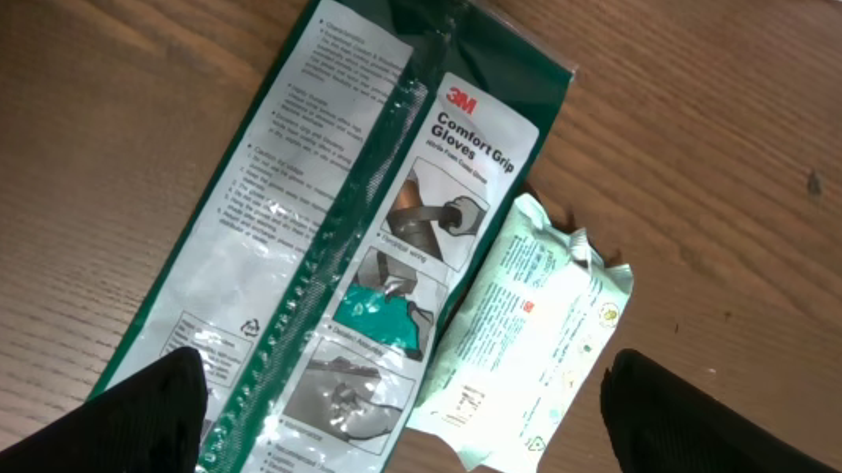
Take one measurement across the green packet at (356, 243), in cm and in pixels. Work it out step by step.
Physical span ≈ 13.2 cm
Endpoints: (217, 167), (458, 299)
Span in pixels = √((458 - 217)² + (299 - 167)²) = 275 px
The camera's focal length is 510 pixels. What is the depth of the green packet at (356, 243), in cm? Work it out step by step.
Distance from the camera = focal length · physical span / span in pixels = 510 · 13.2 / 275 = 24.5 cm
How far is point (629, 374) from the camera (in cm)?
8.7
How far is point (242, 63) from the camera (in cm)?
24.3
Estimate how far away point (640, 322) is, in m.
0.299
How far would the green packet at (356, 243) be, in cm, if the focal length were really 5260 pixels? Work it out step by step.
Distance from the camera = focal length · physical span / span in pixels = 5260 · 13.2 / 275 = 252.5 cm
